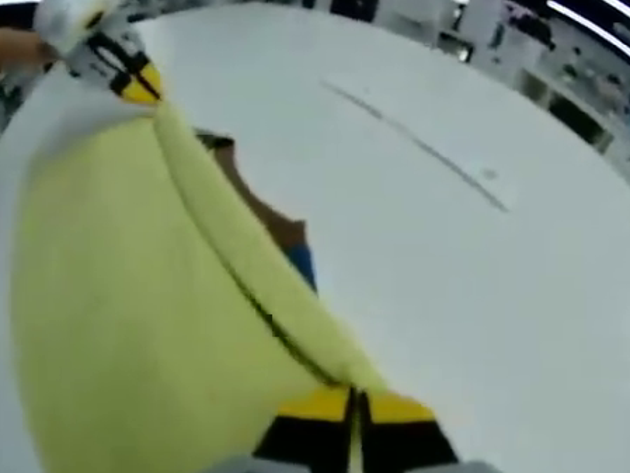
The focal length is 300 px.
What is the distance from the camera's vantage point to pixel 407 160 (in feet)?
0.871

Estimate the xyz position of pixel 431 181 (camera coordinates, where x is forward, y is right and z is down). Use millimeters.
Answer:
(247, 103, -50)

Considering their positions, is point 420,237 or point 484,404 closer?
point 484,404

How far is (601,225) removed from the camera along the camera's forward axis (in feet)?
0.841

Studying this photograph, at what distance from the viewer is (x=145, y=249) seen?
6.06 inches

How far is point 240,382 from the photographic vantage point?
11.5cm

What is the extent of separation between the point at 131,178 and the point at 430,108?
0.371m

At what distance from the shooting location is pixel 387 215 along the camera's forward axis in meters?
0.210

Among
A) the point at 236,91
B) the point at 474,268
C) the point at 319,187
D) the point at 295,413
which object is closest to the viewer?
the point at 295,413

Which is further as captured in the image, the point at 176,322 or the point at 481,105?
the point at 481,105

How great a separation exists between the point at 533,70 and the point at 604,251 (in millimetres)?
2052

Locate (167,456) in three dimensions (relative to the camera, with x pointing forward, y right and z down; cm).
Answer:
(8.9, -6.7, 9.1)

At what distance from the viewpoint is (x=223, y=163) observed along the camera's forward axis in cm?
22.5

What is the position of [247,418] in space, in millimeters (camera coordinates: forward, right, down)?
(105, -30, 75)

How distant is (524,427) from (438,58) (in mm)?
860

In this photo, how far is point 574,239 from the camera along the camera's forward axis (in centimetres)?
22.6

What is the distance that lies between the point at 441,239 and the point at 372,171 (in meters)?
0.084

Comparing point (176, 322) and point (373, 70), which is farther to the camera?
point (373, 70)

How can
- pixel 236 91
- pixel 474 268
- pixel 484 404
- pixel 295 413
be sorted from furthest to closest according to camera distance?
1. pixel 236 91
2. pixel 474 268
3. pixel 484 404
4. pixel 295 413

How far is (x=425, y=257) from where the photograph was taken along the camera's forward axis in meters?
0.187

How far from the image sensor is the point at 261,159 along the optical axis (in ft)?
0.790

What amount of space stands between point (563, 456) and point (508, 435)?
0.053 m

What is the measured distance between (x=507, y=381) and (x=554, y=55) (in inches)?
227.26
